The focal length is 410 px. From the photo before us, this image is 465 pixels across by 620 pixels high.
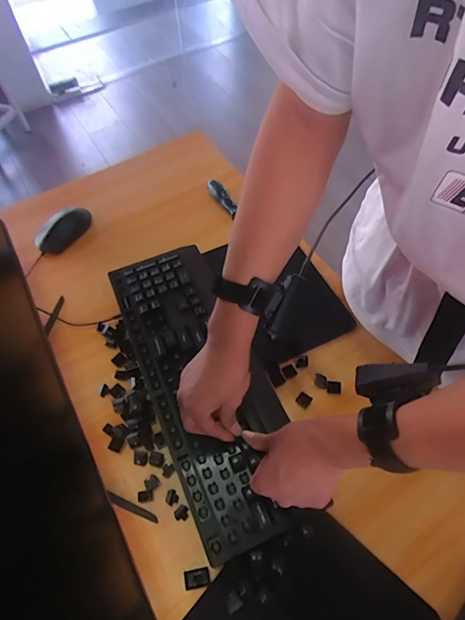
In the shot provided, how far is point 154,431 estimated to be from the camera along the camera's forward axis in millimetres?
531

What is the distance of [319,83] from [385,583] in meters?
0.485

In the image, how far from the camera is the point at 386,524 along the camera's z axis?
1.525 feet

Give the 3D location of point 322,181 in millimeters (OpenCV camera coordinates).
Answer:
(87, -124, 397)

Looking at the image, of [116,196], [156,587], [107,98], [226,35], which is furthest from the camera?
[226,35]

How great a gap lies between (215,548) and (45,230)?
1.845ft

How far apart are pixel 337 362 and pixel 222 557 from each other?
28.3cm

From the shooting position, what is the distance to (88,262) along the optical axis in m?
0.683

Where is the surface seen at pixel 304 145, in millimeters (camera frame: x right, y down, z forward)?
(67, -152, 376)

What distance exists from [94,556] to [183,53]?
7.722 feet

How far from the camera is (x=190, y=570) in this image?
44.5cm

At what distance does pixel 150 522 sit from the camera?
476 mm

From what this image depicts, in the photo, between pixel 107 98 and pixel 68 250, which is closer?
pixel 68 250

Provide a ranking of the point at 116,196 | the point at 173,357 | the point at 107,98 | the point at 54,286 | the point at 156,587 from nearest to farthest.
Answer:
the point at 156,587, the point at 173,357, the point at 54,286, the point at 116,196, the point at 107,98

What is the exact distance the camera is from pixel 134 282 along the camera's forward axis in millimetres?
634

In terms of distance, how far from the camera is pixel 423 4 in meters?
0.231

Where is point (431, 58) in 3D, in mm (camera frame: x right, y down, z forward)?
(123, -155, 253)

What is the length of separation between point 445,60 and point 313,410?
408 millimetres

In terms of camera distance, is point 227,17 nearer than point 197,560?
No

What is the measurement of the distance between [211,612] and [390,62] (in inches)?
20.35

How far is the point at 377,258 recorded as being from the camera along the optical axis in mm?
458

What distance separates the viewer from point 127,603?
442 millimetres

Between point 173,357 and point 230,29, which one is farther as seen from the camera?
point 230,29
